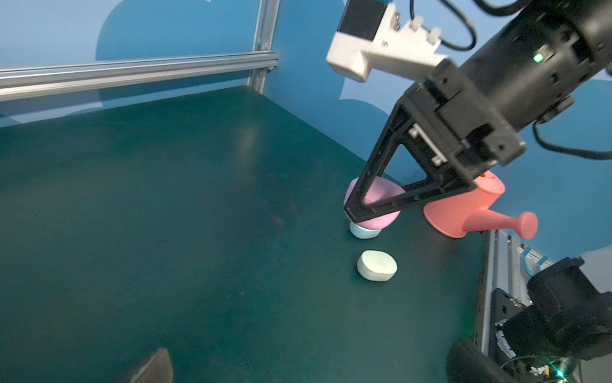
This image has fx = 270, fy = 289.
<question>The surface at (145, 198) or the pink watering can at (468, 215): which one is farther away from the camera?</question>
<answer>the pink watering can at (468, 215)</answer>
<question>Is it more than 40 in from the camera to the cream case at (377, 266)? (Y/N)</question>
<answer>N</answer>
<question>Given 20 in, is the surface at (446, 339) nearer the camera than that? (Y/N)</question>
<answer>Y</answer>
<question>Quick check: how far is the cream case at (377, 266) from the pink watering can at (468, 215)? (Unit: inches)</question>
<answer>about 9.1 in</answer>
<question>Quick check: how far is the surface at (63, 210) from the surface at (578, 188)? (Unit: inches)</question>
<answer>about 32.6 in</answer>
